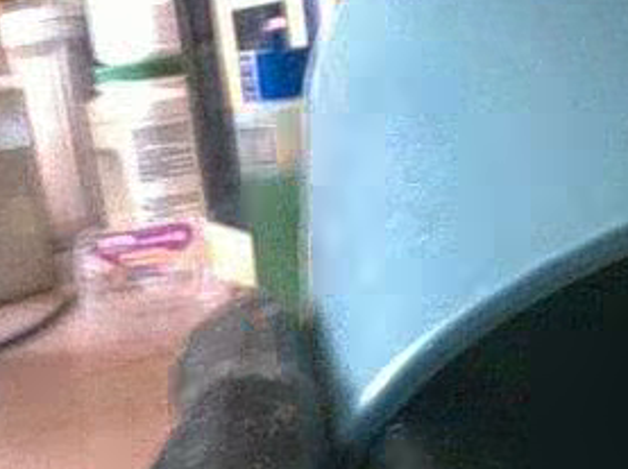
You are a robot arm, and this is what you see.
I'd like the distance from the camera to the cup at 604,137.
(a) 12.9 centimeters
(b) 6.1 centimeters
b
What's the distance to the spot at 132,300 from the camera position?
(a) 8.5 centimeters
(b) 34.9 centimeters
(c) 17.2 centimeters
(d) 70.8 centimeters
d
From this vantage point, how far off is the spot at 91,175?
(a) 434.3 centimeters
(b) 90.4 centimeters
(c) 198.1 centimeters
b
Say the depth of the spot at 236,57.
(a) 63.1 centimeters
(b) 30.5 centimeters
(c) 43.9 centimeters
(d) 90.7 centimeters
a
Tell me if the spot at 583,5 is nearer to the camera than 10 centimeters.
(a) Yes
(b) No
a
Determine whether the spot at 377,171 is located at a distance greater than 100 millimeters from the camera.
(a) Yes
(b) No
b
